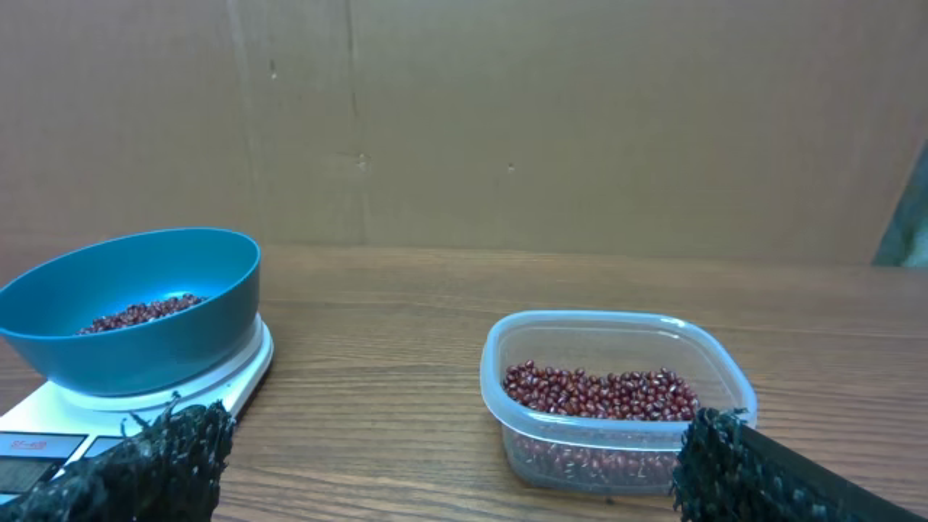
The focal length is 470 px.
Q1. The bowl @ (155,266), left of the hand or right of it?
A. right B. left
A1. B.

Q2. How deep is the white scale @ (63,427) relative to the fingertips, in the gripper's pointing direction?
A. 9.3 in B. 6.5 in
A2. B.

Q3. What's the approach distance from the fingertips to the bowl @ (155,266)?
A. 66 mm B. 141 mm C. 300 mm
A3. C.

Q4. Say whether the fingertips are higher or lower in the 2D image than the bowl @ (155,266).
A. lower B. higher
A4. A.

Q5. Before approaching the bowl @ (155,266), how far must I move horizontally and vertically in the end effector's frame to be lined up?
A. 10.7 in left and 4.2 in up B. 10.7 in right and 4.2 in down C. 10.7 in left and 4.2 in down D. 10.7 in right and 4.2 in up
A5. C.

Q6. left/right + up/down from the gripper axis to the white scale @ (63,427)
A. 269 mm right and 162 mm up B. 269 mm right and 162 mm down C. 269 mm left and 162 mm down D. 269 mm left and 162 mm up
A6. C.

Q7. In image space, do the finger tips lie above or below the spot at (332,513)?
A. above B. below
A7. A.

